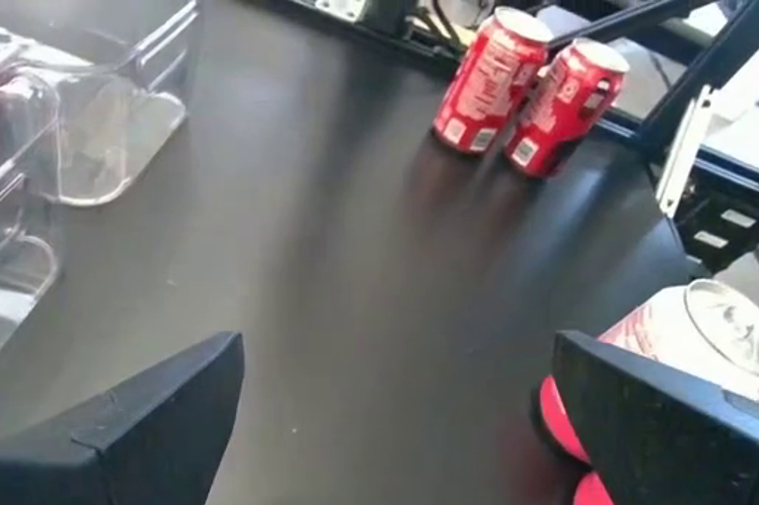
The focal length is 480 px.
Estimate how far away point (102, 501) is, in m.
0.060
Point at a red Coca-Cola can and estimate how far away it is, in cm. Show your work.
Position in the image: (507, 56)
Edges: (461, 66), (523, 97)
Size in the image = sqrt((523 - 461)**2 + (97 - 66)**2) = 69 px
True size ~ 6.1 cm
Distance from the camera = focal length * true size / size in the image = 480 * 6.1 / 69 = 42.4 cm
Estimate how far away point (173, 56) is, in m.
0.310
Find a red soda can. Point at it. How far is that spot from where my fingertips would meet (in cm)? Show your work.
Where the fingertips would meet: pixel (402, 356), depth ~ 11.0 cm
Red soda can: pixel (579, 89), depth ~ 40.9 cm
Ahead = object depth - fingertip depth = 40.9 - 11.0 = 29.9 cm
Right of the fingertips ~ 18.0 cm
Down from the fingertips ~ -17.7 cm
Distance = sqrt(ahead**2 + right**2 + down**2) = sqrt(29.9**2 + 18.0**2 + (-17.7)**2) = 39.1 cm
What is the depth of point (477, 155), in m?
0.476
